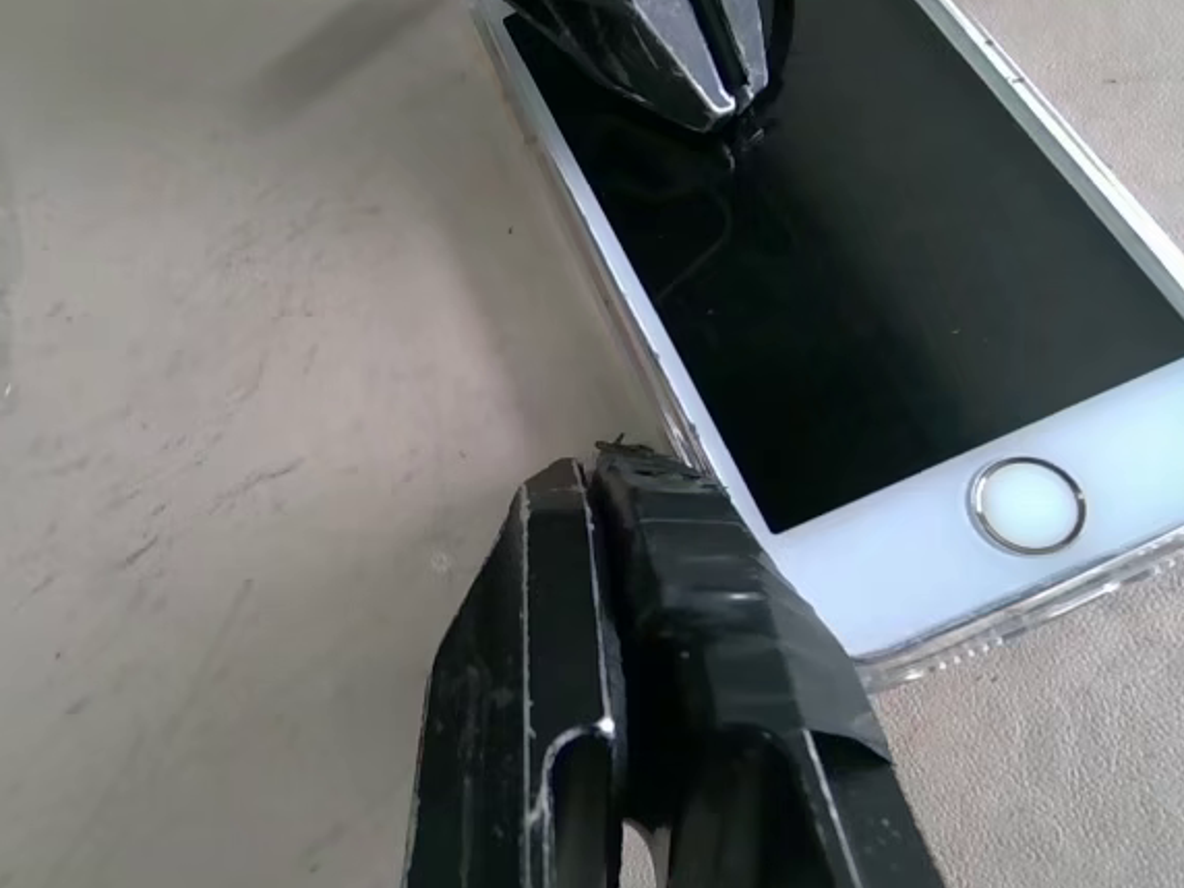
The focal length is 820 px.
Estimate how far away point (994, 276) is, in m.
0.092
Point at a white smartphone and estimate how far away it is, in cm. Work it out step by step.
Pixel: (899, 311)
Endpoints: (640, 361), (1087, 149)
Span in the image = √((1087 - 640)² + (361 - 149)²) = 495 px
Physical span ≈ 5.8 cm
Depth = focal length × physical span / span in the image = 820 × 5.8 / 495 = 9.6 cm
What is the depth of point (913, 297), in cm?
9.3
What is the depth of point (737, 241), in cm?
10.0
